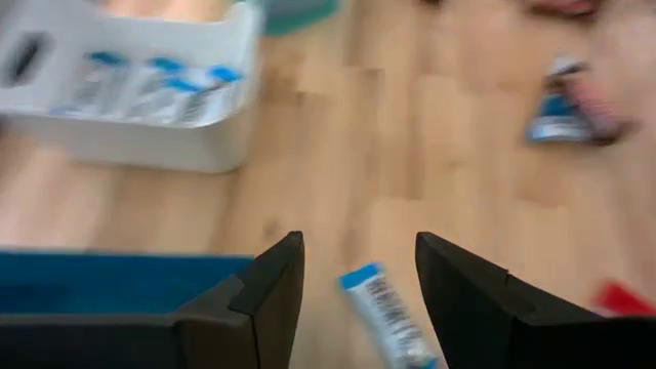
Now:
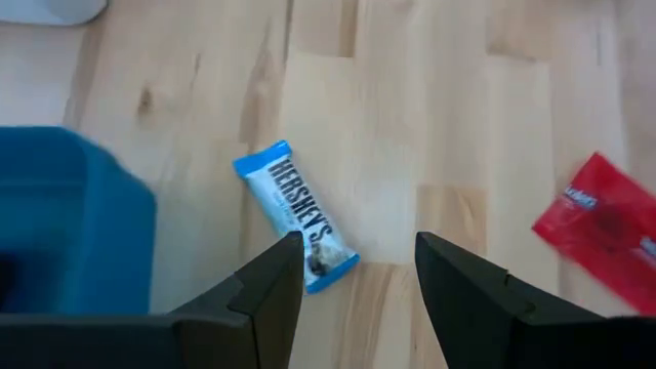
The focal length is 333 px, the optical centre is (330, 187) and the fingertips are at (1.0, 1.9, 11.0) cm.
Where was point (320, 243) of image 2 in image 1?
[409, 346]
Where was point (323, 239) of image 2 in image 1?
[411, 343]
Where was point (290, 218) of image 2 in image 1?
[384, 325]
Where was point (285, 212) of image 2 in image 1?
[380, 320]
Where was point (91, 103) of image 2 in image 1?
[230, 232]
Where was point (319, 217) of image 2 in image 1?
[406, 325]
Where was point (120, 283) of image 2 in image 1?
out of view
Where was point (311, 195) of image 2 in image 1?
[399, 306]
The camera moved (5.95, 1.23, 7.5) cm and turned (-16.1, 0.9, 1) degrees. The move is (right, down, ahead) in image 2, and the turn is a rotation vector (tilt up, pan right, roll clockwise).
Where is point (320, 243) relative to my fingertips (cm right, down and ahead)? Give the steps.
Match in image 1: (409, 346)
Lens distortion: small
With the camera's turn undone = (409, 346) rotated by (16.1, -0.9, -1) degrees = (399, 241)
Disparity in x = 399 − 320 = 79 px
Pixels from centre = 399 − 330 = 69 px
Depth = (focal length × move right − pixels from centre × move ahead) ÷ disparity = (333 × 5.95 − 69 × 7.5) ÷ 79 = (1981.35 − 517.5) ÷ 79 = 1463.85 ÷ 79 = 18.5 cm
Right of the camera = (x − centre x) × depth ÷ focal length = (320 − 330) × 18.5 ÷ 333 = -0.6 cm
Down from the camera = (y − centre y) × depth ÷ focal length = (243 − 187) × 18.5 ÷ 333 = 3.1 cm
From the fingertips = (right, down, depth) − fingertips = (-0.6, 3.1, 18.5) − (1.0, 1.9, 11.0) = (-1.6, 1.2, 7.5) cm
Between the fingers? no
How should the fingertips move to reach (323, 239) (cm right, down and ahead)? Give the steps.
Match in image 1: (411, 343)
Lens distortion: small
With the camera's turn undone = (411, 343) rotated by (16.1, -0.9, -1) degrees = (401, 238)
Disparity in x = 401 − 323 = 78 px
Pixels from centre = 401 − 330 = 71 px
Depth = (focal length × move right − pixels from centre × move ahead) ÷ disparity = (333 × 5.95 − 71 × 7.5) ÷ 78 = (1981.35 − 532.5) ÷ 78 = 1448.85 ÷ 78 = 18.6 cm
Right of the camera = (x − centre x) × depth ÷ focal length = (323 − 330) × 18.6 ÷ 333 = -0.4 cm
Down from the camera = (y − centre y) × depth ÷ focal length = (239 − 187) × 18.6 ÷ 333 = 2.9 cm
From the fingertips = (right, down, depth) − fingertips = (-0.4, 2.9, 18.6) − (1.0, 1.9, 11.0) = (-1.4, 1.0, 7.6) cm
Between the fingers? no
